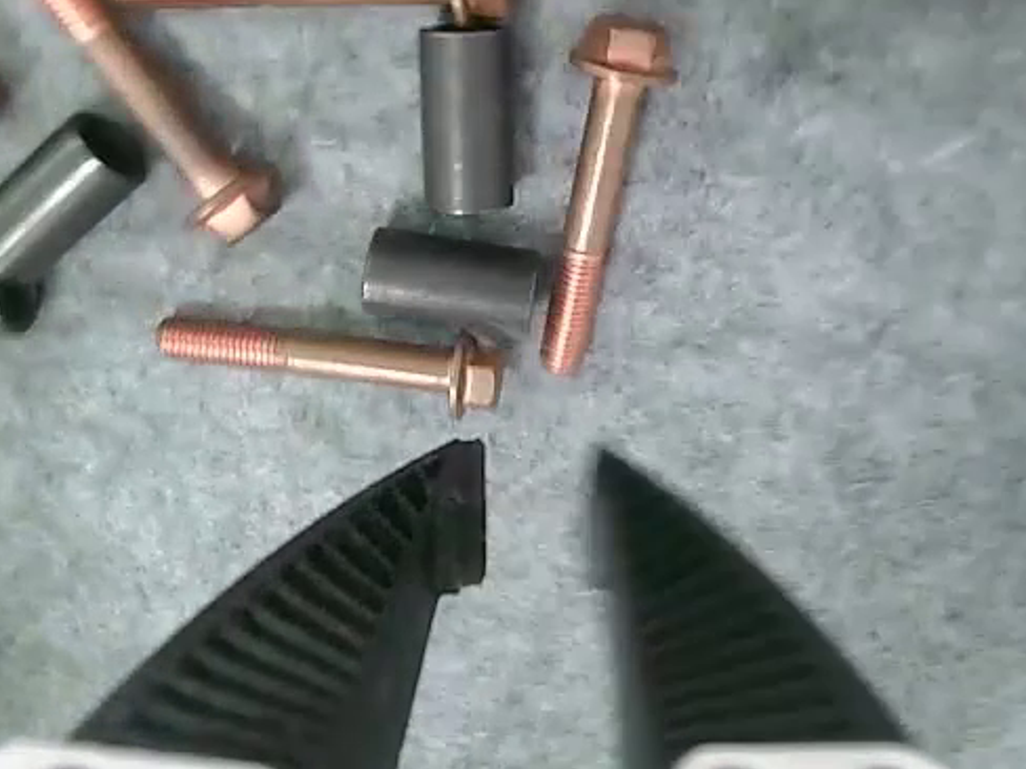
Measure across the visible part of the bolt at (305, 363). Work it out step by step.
Actual span ≈ 7.3 cm
Edge pixels: (161, 352), (498, 379)
Span in pixels = √((498 - 161)² + (379 - 352)²) = 338 px
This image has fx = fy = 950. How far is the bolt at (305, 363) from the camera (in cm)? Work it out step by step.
Depth = focal length × actual span / span in pixels = 950 × 7.3 / 338 = 20.5 cm
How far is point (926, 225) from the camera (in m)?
0.20
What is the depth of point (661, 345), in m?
0.21
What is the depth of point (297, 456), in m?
0.22
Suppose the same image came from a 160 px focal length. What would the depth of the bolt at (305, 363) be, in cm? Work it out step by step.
Depth = focal length × actual span / span in pixels = 160 × 7.3 / 338 = 3.5 cm
